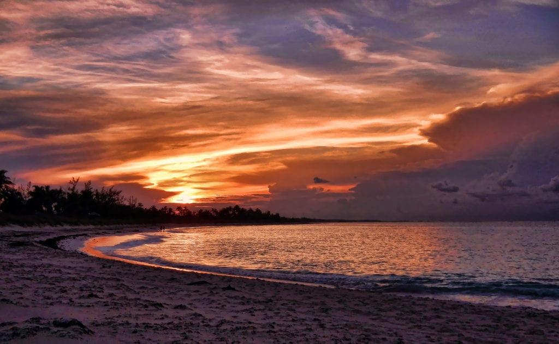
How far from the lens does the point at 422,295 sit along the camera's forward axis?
18.6 metres

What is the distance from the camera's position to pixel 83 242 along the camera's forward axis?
47.8 meters

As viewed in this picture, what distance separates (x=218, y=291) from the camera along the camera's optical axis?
604 inches

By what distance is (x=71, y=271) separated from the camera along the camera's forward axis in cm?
1712

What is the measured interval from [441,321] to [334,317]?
301 cm

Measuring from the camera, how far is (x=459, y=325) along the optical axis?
1149 centimetres

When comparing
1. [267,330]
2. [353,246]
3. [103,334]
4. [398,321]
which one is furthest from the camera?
[353,246]

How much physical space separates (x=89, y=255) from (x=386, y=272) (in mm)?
18979

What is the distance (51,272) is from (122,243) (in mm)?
37365

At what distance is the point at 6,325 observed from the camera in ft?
24.8

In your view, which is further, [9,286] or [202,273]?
[202,273]

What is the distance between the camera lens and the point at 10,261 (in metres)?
18.3

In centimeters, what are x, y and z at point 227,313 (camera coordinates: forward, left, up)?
(1130, 137, -375)

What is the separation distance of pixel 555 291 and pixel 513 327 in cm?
986

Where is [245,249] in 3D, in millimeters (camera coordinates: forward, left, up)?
(47531, 3758, -8646)

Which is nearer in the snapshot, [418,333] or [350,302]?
[418,333]

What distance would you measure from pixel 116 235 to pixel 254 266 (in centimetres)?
5086

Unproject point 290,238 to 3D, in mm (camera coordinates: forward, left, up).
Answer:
(79250, -1987, -12479)

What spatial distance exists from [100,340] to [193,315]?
3274mm

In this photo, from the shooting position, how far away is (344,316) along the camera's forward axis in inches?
469

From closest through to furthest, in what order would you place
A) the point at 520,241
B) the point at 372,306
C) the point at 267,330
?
the point at 267,330, the point at 372,306, the point at 520,241

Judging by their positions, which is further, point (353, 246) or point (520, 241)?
point (520, 241)

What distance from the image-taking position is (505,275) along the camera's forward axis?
2627 centimetres
